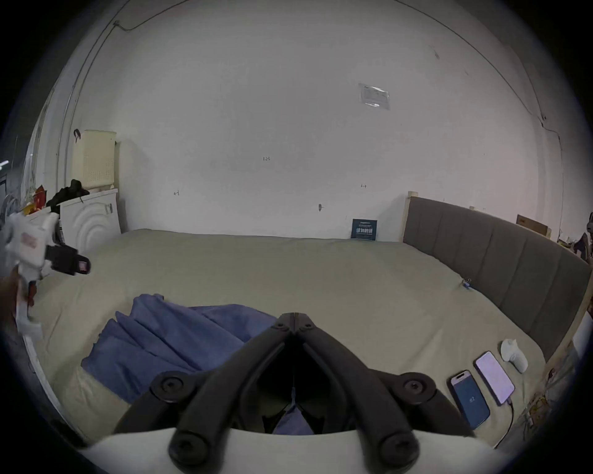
Query: From the camera, how far is the spot at pixel (x=256, y=140)?
Result: 93.6 centimetres
Query: Find the distance between the spot at pixel (x=337, y=293) and the camera.
Result: 51.4 centimetres
Query: is the spot at pixel (x=261, y=249) closer than 40 centimetres to the camera
Result: no
Query: For the spot at pixel (x=174, y=258) and the spot at pixel (x=195, y=136), whose distance to the camera is larger?
Result: the spot at pixel (x=195, y=136)
Query: Please compute the straight-line distance between the spot at pixel (x=256, y=140) and the spot at pixel (x=195, y=136).
Result: 42.8 centimetres
Query: the depth at the spot at pixel (x=346, y=182)?
Result: 102.3 centimetres
Query: Need depth of the spot at pixel (x=248, y=123) from the camera.
Result: 89.9 centimetres
